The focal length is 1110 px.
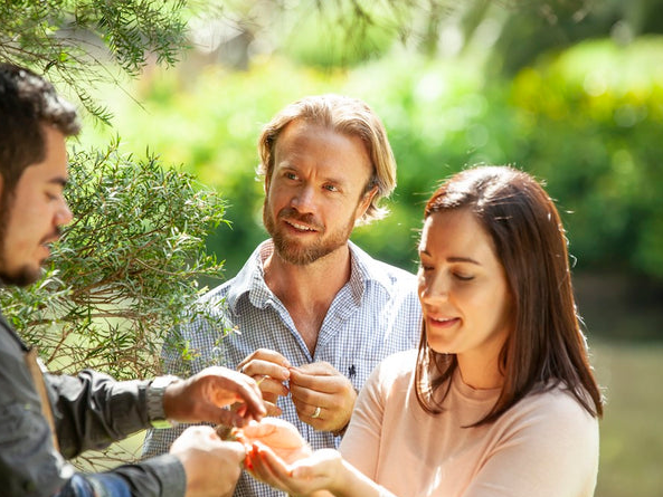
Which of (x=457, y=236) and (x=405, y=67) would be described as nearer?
(x=457, y=236)

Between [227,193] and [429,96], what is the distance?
11.2ft

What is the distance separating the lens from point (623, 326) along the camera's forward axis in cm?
1346

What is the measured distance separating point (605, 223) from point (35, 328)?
450 inches

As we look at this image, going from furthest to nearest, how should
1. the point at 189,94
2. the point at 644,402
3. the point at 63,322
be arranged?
the point at 189,94, the point at 644,402, the point at 63,322

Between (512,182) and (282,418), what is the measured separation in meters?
1.08

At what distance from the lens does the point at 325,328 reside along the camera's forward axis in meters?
3.45

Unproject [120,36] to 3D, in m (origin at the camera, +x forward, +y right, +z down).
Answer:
(3.09, -0.59, -0.59)

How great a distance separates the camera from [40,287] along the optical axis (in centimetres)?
279

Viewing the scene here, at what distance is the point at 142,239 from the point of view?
299cm

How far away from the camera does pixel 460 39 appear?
57.8ft

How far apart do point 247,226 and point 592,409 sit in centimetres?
952

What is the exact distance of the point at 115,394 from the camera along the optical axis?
7.65ft

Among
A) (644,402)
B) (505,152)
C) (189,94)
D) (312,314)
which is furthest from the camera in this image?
(189,94)

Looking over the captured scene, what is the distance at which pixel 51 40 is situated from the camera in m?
3.21

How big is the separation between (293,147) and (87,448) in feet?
4.81

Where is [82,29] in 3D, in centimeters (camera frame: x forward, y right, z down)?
(337, -76, -67)

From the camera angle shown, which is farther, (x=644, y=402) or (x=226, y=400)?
(x=644, y=402)

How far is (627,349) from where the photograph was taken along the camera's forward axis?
1259cm

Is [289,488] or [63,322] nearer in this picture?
[289,488]

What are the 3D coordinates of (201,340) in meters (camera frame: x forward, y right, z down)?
(3.23, -0.38, 0.27)

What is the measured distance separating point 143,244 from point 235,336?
1.85ft

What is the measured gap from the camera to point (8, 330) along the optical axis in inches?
77.9
